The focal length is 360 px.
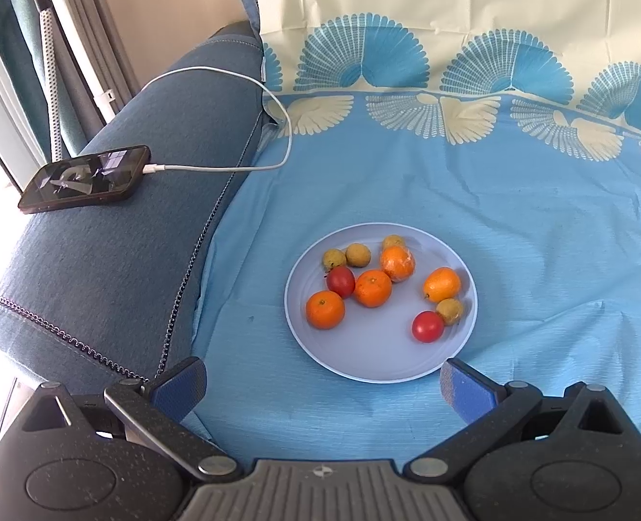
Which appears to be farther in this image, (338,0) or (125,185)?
(338,0)

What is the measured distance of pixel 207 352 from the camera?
1.150 ft

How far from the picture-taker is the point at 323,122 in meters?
0.611

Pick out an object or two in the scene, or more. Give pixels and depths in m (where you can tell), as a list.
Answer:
- pale blue plate [375,362]: 0.323 m
- white charging cable [290,129]
- phone [86,177]: 0.302 m

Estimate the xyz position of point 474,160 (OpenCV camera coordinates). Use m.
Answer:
(0.235, -0.156, 0.504)

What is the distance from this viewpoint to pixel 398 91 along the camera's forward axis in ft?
2.032

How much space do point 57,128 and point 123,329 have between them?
0.560m

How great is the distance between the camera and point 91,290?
0.253 metres

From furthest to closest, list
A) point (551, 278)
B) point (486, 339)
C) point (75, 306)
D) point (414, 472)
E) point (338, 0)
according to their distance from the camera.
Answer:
point (338, 0), point (551, 278), point (486, 339), point (75, 306), point (414, 472)

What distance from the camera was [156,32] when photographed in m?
0.749

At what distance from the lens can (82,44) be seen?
528 mm

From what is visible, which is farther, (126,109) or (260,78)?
(260,78)

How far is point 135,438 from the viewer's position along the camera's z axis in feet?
0.234

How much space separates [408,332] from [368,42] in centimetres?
52.2

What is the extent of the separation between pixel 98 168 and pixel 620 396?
0.579 metres

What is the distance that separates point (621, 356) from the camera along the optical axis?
27.0 centimetres

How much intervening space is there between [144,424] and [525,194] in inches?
20.52

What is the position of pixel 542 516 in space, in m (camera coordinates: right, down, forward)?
(0.036, 0.041, 0.038)
